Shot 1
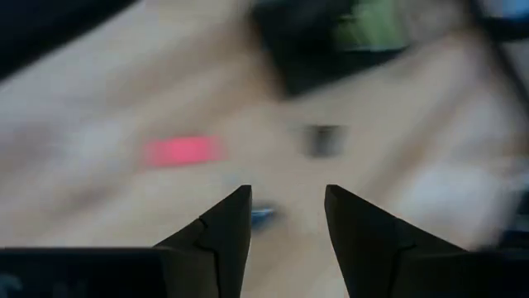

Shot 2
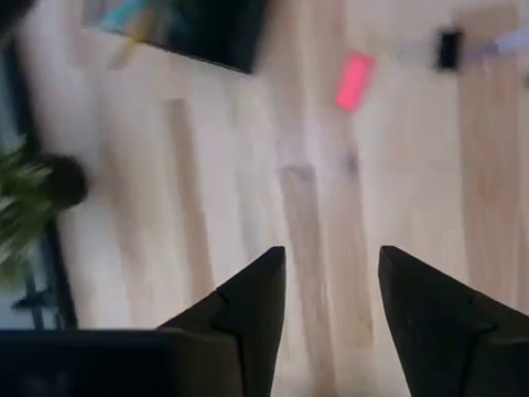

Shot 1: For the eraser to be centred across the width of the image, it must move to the right.
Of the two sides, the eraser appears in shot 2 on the right.
